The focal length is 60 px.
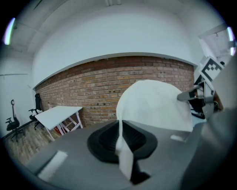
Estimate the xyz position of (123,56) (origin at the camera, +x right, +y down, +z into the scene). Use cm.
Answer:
(5.7, -49.5, 68.6)

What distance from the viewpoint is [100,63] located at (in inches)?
28.12

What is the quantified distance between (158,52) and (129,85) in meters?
0.59

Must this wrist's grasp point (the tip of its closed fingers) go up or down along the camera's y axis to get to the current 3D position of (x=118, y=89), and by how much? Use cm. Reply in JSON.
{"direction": "up", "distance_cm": 10.8}

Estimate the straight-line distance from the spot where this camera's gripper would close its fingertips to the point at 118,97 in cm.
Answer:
67.2

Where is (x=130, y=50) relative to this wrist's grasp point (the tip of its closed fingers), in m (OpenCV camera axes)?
(0.125, -0.545, 0.432)

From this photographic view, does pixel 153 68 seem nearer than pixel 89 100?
Yes

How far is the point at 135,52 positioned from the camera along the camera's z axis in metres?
0.56

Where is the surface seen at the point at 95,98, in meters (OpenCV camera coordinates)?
(-0.360, 0.075, 0.800)

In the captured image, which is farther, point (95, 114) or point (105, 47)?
point (95, 114)

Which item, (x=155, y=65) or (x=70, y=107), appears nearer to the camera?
(x=155, y=65)

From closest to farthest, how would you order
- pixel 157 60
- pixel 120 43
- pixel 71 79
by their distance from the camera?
pixel 120 43, pixel 157 60, pixel 71 79

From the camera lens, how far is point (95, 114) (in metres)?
0.85

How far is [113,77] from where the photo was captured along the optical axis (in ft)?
2.43

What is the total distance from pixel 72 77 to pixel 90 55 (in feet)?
1.70

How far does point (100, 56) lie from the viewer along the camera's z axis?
1.902 ft

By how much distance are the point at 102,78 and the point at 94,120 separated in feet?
2.33

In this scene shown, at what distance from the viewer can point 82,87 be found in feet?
2.56

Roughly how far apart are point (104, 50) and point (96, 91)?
54.0cm

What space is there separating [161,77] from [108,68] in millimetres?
795

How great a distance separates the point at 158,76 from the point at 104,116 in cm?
103.5

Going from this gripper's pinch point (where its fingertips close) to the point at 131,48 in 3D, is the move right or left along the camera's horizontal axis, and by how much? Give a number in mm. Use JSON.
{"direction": "right", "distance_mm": 139}

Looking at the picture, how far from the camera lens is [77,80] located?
0.77m

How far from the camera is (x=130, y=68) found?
0.71m

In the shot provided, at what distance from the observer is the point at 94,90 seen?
2.565 ft

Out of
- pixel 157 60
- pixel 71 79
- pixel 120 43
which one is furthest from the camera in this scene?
pixel 71 79

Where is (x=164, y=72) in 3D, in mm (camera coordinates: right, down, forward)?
(703, -318, 692)
